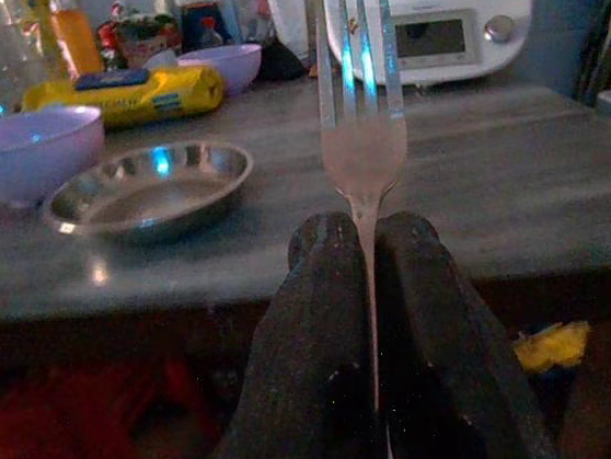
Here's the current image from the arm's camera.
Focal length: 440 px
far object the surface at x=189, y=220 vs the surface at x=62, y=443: the surface at x=62, y=443
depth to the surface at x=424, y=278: 2.8 in
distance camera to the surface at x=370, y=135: 4.5 in
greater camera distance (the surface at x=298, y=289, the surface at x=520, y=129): the surface at x=520, y=129
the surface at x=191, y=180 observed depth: 15.2 in
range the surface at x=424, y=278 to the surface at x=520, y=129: 16.4 in
